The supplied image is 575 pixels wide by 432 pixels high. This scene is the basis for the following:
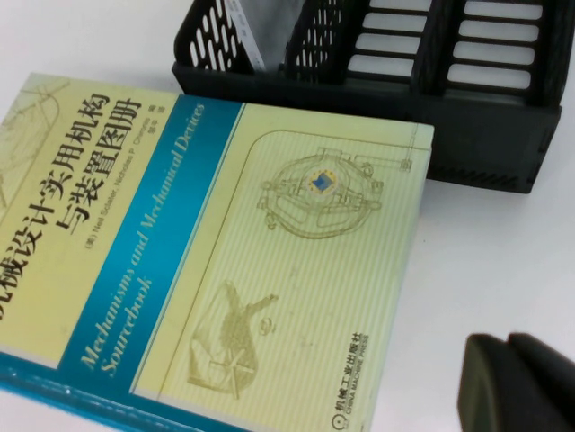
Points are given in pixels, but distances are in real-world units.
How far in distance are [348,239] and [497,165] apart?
5.74 inches

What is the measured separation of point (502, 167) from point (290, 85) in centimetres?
15.0

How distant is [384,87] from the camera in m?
0.437

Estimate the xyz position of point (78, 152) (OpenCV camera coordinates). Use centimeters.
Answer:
(-12.3, -4.5, 32.7)

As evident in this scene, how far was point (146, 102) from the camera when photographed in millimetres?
334

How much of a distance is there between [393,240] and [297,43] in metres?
0.168

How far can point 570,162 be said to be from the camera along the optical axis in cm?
38.5

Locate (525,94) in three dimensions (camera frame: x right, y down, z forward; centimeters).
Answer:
(18.1, -10.1, 41.5)

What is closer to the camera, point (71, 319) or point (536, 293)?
point (71, 319)

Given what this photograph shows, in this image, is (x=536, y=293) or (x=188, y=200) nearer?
(x=188, y=200)

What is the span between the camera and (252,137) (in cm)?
31.1

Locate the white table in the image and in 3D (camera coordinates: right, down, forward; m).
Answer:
(503,253), at (0.146, 0.017, 0.367)

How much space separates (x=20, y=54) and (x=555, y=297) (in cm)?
50.8

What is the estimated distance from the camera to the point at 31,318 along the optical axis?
287 mm

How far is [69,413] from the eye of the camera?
0.265 metres

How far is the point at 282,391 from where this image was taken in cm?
24.9

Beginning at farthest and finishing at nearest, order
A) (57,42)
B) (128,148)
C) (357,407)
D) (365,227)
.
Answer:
(57,42) > (128,148) > (365,227) > (357,407)

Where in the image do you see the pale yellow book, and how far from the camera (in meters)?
(224, 243), 0.285 meters

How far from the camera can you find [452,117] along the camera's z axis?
1.082 ft
